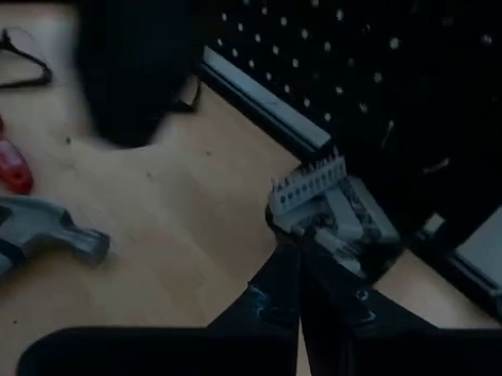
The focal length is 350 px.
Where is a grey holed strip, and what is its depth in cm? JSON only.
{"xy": [307, 182], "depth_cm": 27.1}
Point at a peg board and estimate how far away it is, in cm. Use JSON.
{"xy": [442, 84], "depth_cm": 29.0}
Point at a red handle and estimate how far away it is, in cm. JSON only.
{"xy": [1, 158], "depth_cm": 28.4}
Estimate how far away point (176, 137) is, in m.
0.384
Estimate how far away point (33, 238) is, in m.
0.237
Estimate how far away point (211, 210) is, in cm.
31.9
